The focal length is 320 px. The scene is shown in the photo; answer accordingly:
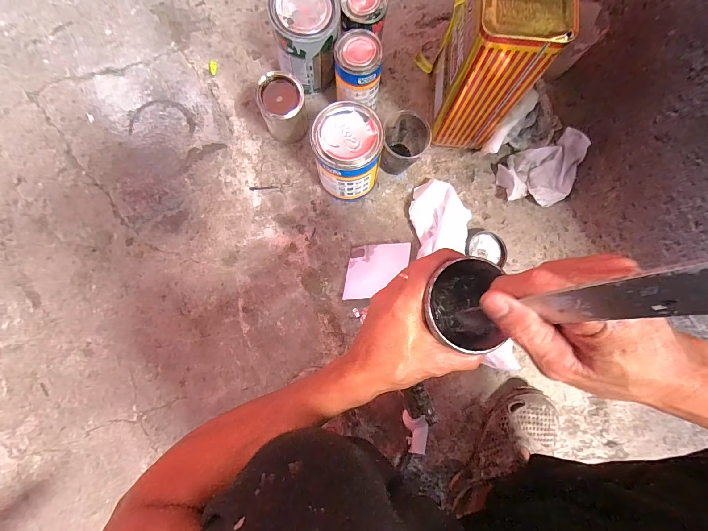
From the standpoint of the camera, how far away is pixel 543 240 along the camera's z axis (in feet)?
1.898

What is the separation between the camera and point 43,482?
0.495 m

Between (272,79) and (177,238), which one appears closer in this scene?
(272,79)

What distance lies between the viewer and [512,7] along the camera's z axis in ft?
1.139

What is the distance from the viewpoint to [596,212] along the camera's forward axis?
579mm

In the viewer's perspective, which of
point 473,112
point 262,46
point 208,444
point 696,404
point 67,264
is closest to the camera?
point 696,404

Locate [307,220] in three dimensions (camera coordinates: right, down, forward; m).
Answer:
(-0.083, -0.082, 0.575)

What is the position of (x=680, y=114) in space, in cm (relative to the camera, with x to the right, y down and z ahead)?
(61.0, -28.3, 59.5)

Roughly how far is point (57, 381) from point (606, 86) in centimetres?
109.3

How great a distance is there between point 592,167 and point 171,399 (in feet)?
2.735

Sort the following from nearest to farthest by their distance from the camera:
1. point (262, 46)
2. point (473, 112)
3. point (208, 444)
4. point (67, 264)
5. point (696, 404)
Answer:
point (696, 404) → point (208, 444) → point (473, 112) → point (67, 264) → point (262, 46)

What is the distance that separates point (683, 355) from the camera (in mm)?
184

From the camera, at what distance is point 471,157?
587 millimetres

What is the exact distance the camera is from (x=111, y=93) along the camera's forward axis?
0.564m

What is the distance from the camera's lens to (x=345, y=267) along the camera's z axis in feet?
1.846

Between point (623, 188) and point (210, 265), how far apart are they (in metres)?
0.753

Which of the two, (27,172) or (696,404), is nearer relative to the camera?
(696,404)

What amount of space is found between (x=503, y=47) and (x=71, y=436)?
81.5cm

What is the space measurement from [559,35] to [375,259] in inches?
14.25

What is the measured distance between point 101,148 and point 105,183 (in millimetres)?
64

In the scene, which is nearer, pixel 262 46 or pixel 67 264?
pixel 67 264

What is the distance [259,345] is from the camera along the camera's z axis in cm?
54.5

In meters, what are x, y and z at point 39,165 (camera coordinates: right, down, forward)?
(-0.540, -0.171, 0.548)
